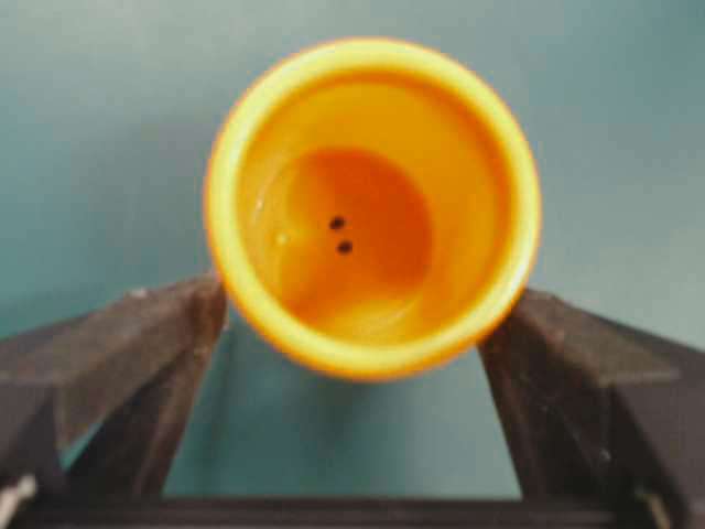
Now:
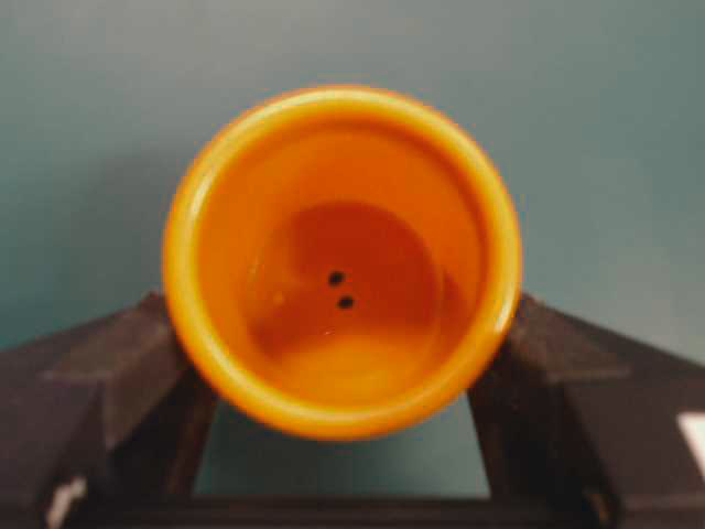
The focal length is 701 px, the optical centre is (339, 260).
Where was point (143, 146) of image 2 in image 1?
[18, 89]
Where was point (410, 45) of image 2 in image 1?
out of view
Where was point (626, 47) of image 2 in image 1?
out of view
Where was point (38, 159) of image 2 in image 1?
out of view
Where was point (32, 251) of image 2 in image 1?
out of view
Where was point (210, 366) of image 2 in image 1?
moved
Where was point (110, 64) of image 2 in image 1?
out of view
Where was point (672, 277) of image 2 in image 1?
[557, 195]
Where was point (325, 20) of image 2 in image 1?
out of view
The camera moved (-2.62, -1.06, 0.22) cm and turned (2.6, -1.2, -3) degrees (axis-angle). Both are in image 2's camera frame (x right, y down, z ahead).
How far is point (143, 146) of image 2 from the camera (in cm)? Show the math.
In image 1: (18, 89)
Lens distortion: small
Without the rotation = (18, 89) rotated by (-2.6, 1.2, 3) degrees = (47, 108)
Parallax in x = 47 - 143 = -96 px
Pixels from centre = 47 - 339 = -292 px
Depth = (focal length * move right - pixels from centre * move ahead) / parallax = (701 * (-2.62) - (-292) * 0.22) / (-96) = (-1836.62 - (-64.24)) / (-96) = -1772.38 / (-96) = 18.5 cm
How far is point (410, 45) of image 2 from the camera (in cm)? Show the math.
In image 1: out of view, so can't triangulate
Estimated depth ~ 19.5 cm
